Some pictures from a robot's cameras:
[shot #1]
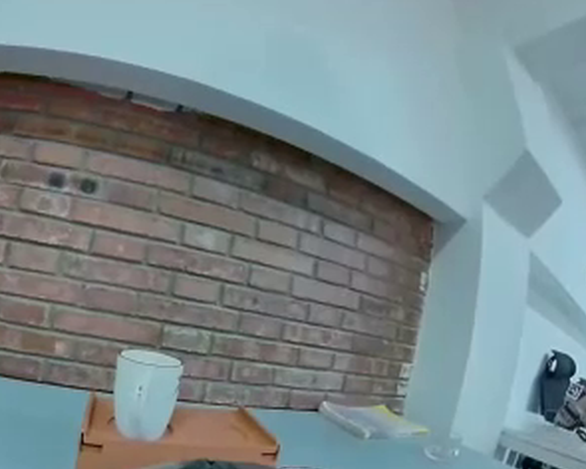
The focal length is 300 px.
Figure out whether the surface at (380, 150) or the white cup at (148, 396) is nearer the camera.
The white cup at (148, 396).

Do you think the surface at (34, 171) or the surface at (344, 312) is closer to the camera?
The surface at (34, 171).

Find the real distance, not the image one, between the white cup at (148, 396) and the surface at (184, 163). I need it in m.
0.546 m.

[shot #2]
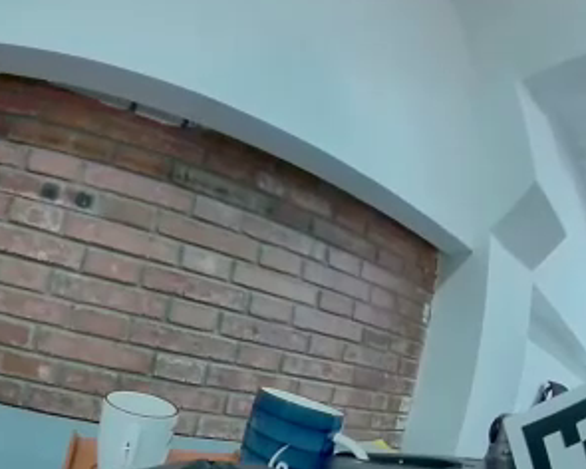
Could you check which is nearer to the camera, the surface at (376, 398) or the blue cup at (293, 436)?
The blue cup at (293, 436).

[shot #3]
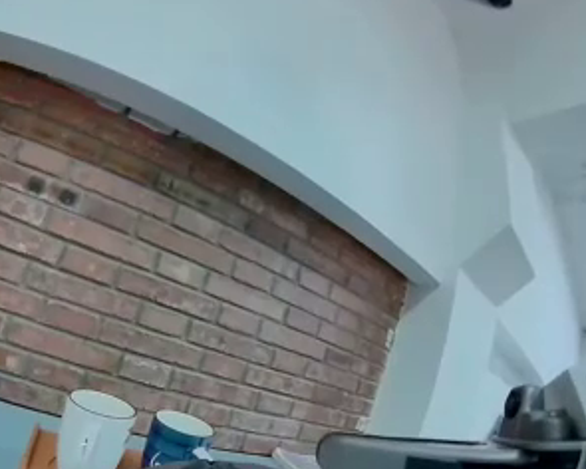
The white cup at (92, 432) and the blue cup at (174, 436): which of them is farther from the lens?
The blue cup.

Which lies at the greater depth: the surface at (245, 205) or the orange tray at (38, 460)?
The surface at (245, 205).

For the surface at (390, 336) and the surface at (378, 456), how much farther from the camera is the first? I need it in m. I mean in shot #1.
0.414 m.

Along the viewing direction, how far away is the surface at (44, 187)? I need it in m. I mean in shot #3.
0.474 m.

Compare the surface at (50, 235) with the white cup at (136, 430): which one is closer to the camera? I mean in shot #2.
The white cup at (136, 430).

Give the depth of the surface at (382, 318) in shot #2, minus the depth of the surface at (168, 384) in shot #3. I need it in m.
0.328 m.

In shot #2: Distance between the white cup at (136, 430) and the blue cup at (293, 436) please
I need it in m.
0.136 m.

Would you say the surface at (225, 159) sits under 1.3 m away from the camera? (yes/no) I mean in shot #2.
Yes.

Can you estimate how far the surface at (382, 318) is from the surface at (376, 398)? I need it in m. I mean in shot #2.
0.233 m.

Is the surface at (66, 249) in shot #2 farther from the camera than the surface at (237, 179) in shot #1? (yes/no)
No.

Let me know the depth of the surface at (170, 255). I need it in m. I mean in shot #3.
0.606 m.

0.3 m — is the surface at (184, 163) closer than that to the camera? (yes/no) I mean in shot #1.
No.

